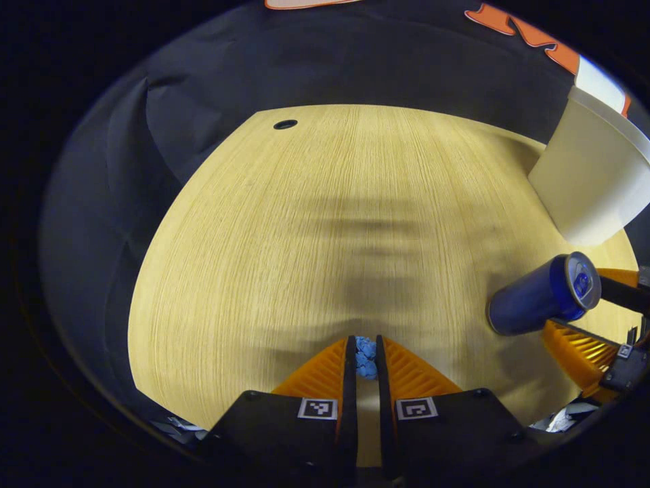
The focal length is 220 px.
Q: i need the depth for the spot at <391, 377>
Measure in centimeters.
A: about 7.7 centimeters
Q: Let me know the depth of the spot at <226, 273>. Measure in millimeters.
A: about 207 millimeters
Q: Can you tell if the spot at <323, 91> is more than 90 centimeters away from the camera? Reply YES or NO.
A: NO
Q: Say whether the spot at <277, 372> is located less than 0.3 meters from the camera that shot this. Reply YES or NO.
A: YES
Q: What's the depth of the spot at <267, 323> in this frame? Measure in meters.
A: about 0.175 meters
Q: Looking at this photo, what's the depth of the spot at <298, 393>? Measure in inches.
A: about 2.6 inches
